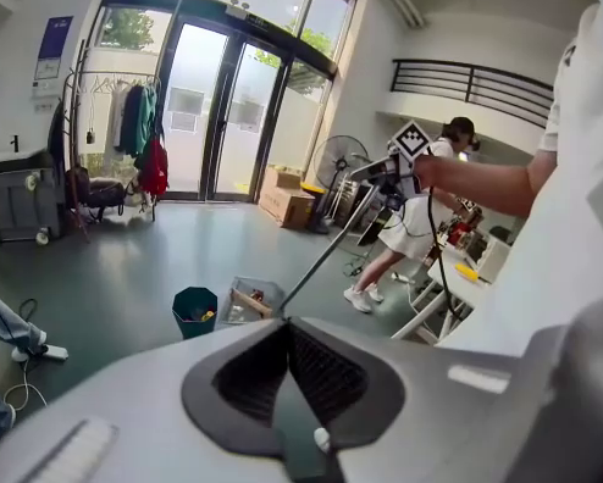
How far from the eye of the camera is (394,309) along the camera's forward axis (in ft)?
5.579

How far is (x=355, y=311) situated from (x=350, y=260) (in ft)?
2.916

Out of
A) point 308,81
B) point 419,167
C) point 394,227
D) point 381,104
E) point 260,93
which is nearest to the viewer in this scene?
point 419,167

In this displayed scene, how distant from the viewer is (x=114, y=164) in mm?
1242

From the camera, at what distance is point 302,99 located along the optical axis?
8.284 ft

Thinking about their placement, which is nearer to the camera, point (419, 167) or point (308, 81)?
point (419, 167)

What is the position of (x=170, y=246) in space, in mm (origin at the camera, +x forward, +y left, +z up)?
(1429, 1189, -62)

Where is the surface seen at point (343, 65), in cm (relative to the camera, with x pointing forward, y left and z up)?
(236.7, -80.5, 298.7)

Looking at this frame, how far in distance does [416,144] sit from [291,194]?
2185mm

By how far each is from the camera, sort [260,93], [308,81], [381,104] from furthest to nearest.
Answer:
[381,104] → [308,81] → [260,93]

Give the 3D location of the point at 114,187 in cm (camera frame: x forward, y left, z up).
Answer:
(136.8, 203.6, 58.2)

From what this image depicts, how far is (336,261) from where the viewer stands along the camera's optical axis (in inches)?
85.64

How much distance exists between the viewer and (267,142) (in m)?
2.552

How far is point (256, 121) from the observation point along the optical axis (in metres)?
2.317

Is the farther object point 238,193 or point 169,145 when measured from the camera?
point 238,193

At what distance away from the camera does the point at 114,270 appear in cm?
96.5

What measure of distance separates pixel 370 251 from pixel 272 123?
2420 millimetres

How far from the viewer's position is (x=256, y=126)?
2356 millimetres

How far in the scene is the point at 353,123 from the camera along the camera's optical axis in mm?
2964

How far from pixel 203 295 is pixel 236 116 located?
2.382 metres

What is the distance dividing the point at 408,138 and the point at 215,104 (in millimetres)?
2533

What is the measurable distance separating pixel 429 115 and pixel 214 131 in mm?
3578

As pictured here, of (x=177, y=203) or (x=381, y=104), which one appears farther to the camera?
(x=381, y=104)
